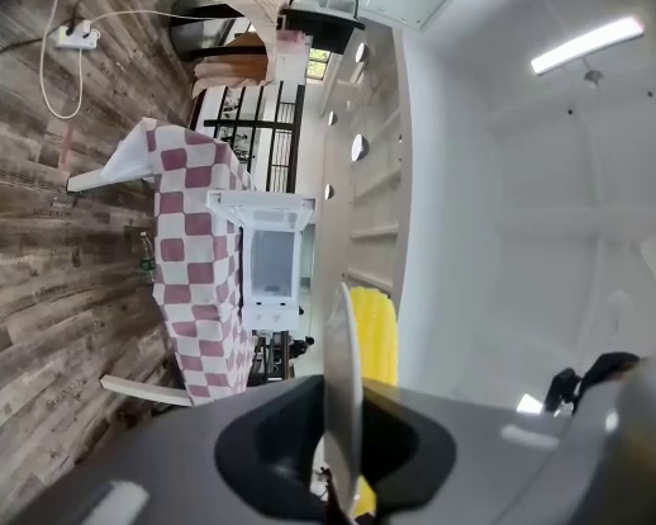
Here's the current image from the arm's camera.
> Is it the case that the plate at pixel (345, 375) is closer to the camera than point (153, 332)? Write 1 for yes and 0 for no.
1
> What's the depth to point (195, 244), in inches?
19.2 inches
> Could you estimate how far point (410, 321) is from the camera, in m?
1.999 meters
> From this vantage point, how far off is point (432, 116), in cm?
181.3 centimeters
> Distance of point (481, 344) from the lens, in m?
2.226 meters
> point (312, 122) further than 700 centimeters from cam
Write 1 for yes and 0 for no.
0
